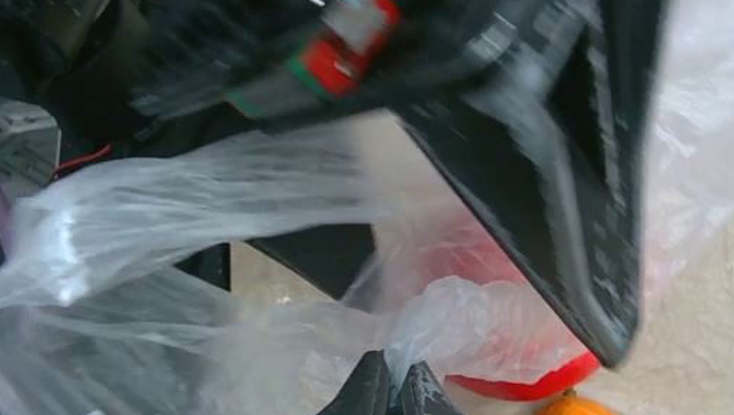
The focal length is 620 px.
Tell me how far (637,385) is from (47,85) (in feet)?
0.859

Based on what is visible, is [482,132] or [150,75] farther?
[150,75]

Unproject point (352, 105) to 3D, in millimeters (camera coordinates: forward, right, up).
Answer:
(95, -2, 15)

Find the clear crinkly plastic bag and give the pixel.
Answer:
(216, 212)

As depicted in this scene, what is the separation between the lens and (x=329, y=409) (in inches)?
3.93

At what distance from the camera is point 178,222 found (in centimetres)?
17.9

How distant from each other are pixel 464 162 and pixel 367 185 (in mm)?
110

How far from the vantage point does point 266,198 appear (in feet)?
0.607

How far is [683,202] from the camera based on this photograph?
0.261 metres

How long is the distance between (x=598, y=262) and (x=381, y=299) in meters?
0.109

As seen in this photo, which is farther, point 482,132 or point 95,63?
point 95,63

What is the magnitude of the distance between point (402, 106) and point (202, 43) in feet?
0.159

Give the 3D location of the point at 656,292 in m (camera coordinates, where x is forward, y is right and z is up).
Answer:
(0.251, 0.121, -0.036)

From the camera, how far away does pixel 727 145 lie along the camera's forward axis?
266mm

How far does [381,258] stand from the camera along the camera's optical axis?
211mm

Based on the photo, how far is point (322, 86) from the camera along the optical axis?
96 millimetres

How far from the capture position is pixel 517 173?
0.294 feet

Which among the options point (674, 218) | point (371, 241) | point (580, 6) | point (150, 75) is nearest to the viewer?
point (580, 6)
